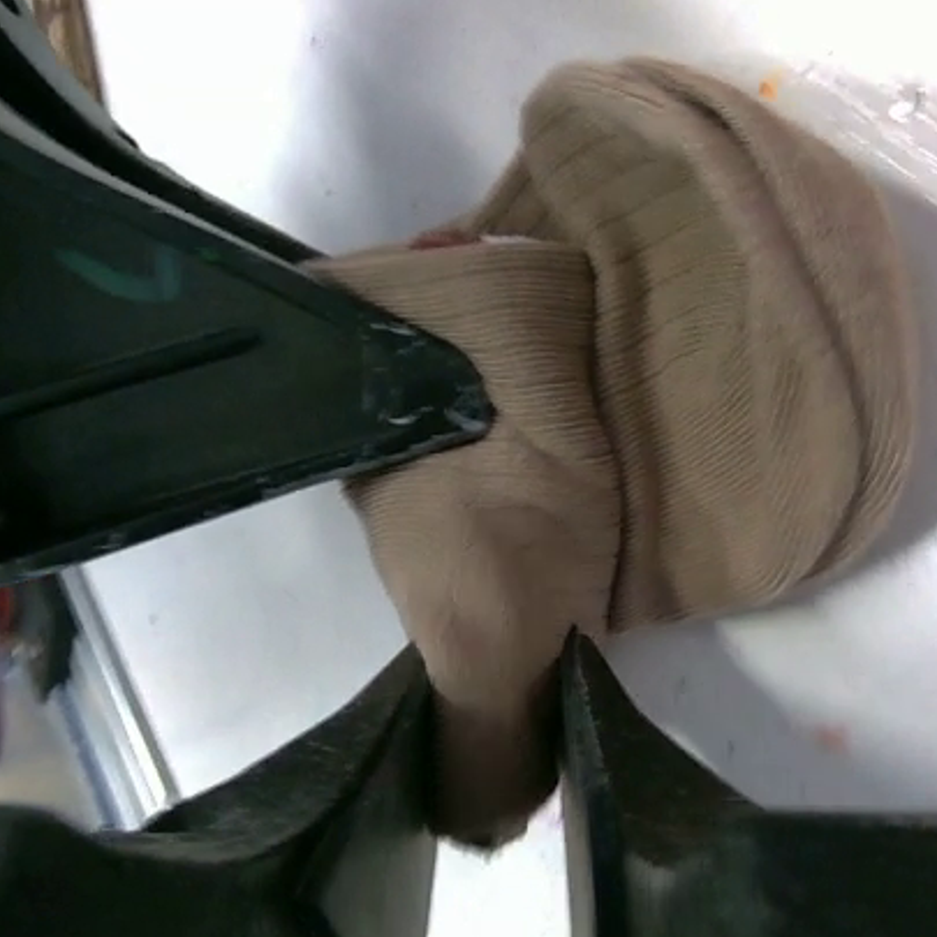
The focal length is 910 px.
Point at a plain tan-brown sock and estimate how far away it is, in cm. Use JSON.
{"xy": [690, 343], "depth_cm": 12.9}
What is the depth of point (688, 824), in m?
0.074
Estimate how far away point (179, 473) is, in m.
0.136
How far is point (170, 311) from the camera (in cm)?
12.9
